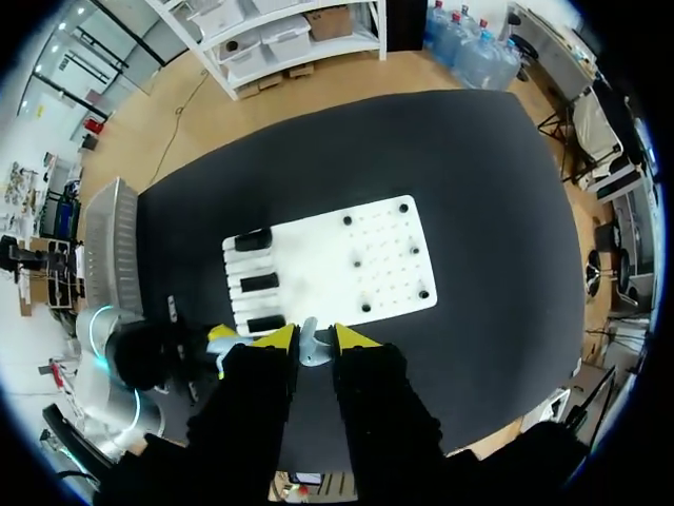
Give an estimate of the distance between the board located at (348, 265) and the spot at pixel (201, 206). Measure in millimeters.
about 280 mm

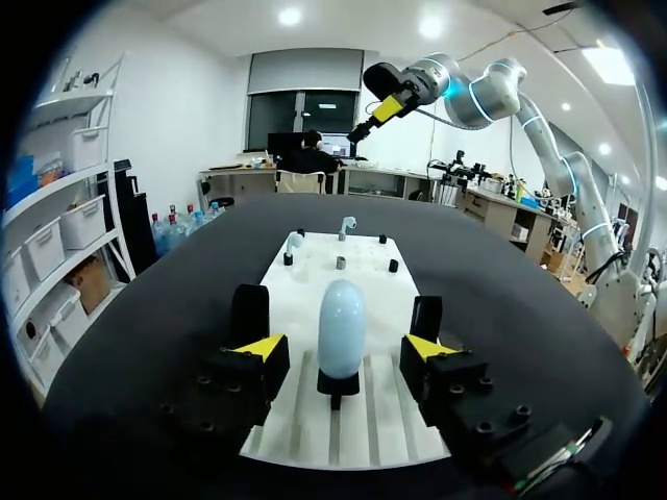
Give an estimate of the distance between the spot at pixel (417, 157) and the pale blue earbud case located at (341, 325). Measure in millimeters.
about 2949 mm

